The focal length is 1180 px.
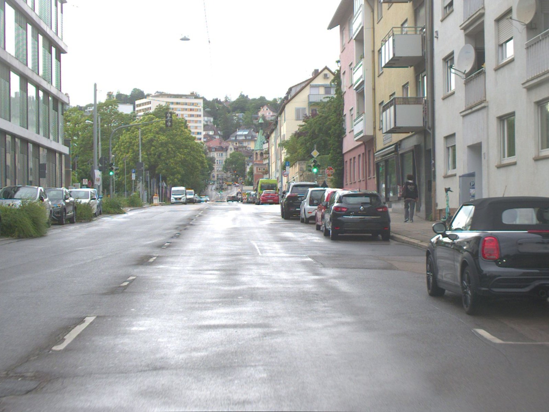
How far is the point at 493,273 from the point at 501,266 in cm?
26

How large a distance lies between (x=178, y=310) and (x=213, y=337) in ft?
8.27

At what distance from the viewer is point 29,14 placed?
6638 cm

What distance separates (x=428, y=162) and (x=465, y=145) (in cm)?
801

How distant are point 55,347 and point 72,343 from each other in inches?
7.2

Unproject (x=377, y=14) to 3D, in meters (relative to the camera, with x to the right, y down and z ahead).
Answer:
(5.34, -9.84, 60.88)

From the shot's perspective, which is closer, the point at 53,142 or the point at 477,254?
the point at 477,254

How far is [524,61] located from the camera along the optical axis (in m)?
31.4

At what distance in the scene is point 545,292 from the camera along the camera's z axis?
1404 cm

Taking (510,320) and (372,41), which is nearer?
(510,320)

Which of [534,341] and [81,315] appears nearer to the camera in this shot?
[534,341]

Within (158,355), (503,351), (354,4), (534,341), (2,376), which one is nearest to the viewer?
(2,376)

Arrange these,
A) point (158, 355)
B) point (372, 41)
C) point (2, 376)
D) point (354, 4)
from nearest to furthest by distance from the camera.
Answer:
point (2, 376), point (158, 355), point (372, 41), point (354, 4)

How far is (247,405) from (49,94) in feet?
219

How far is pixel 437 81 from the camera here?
44674 millimetres

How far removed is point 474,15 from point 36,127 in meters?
34.7

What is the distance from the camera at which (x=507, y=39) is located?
33.5 m

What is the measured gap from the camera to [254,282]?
1798 cm

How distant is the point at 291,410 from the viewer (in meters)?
7.94

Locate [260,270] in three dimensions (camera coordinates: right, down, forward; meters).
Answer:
(-0.24, 1.11, 20.29)

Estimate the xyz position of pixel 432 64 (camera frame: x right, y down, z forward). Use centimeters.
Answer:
(621, -554, 4633)

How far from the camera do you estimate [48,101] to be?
2861 inches

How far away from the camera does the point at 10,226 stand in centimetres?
3548
